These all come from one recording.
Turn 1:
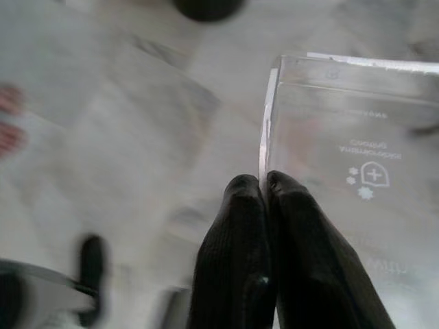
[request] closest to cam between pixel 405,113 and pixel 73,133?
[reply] pixel 405,113
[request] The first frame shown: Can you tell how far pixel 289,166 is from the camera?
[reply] 0.122 m
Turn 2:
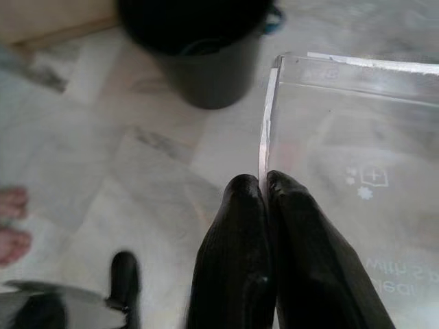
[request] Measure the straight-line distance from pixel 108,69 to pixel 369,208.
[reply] 0.876 m
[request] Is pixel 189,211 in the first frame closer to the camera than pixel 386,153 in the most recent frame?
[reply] no
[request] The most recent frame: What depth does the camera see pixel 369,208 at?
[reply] 0.122 m
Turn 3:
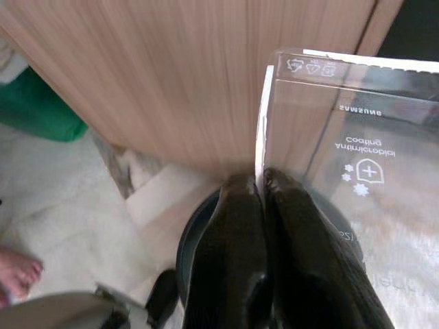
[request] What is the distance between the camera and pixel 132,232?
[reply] 0.811 m
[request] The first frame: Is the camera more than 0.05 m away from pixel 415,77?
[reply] yes
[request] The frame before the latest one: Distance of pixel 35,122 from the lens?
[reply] 0.846 m
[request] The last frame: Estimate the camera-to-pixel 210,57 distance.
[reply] 0.296 m
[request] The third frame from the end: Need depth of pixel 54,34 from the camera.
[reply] 0.843 m
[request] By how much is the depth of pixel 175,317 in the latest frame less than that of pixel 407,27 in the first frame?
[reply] 0.135 m
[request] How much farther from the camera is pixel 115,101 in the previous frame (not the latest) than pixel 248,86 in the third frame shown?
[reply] 0.507 m
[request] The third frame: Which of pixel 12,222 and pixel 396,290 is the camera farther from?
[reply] pixel 12,222
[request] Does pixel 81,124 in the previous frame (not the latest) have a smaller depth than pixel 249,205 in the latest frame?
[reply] no
